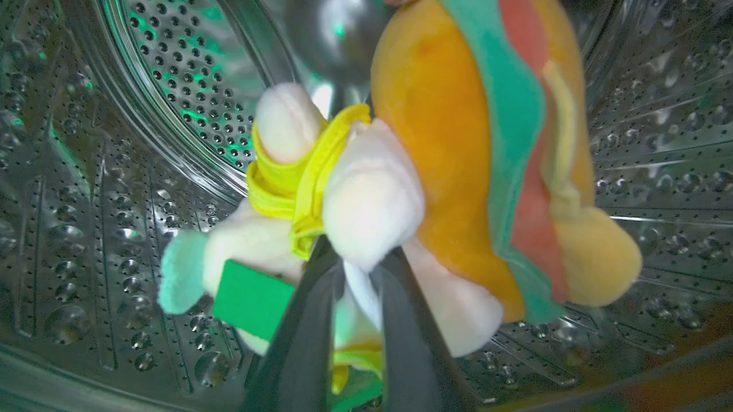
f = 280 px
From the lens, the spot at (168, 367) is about 14 cm away.
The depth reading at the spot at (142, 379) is 13 cm.
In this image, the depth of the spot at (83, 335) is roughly 13 cm.
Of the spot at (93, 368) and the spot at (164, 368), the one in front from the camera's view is the spot at (93, 368).
